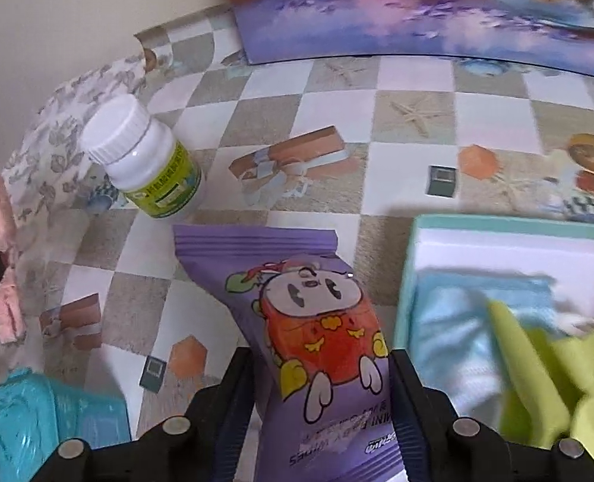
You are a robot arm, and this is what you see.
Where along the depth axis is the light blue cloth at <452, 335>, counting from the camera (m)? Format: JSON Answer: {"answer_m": 0.162}
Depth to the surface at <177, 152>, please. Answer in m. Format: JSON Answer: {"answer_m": 0.247}
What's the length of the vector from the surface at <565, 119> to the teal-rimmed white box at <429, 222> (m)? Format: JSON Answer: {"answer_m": 0.172}
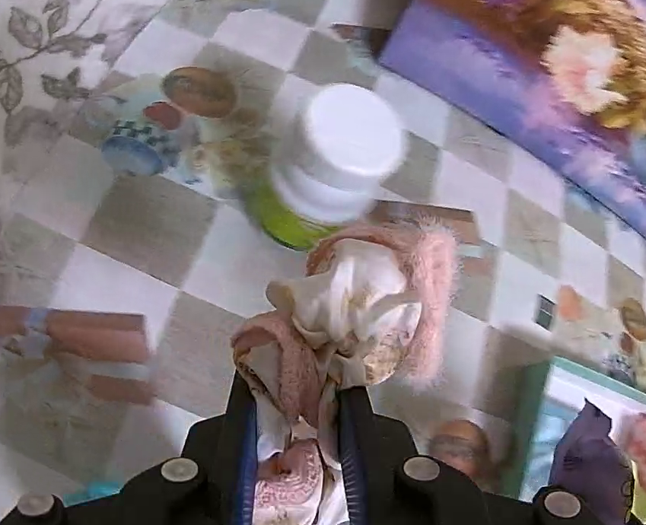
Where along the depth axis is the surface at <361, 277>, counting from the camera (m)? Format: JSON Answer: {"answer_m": 0.110}
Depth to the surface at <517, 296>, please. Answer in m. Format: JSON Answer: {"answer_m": 0.332}
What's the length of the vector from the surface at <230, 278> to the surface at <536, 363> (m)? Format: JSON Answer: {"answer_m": 0.230}
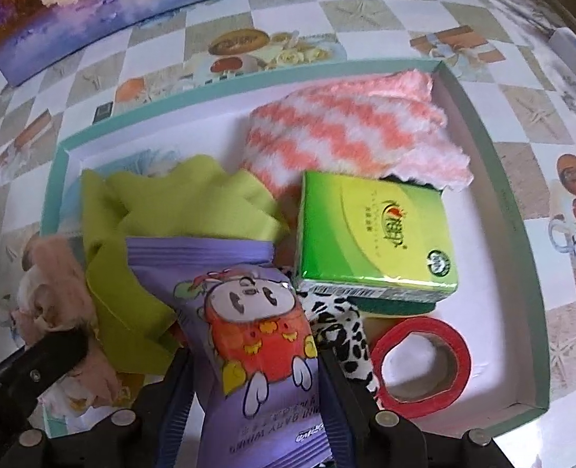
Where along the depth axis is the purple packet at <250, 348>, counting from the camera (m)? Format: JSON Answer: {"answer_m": 0.091}
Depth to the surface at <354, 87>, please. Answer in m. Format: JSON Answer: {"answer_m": 0.183}
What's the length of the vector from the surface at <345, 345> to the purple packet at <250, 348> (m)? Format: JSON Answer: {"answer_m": 0.046}
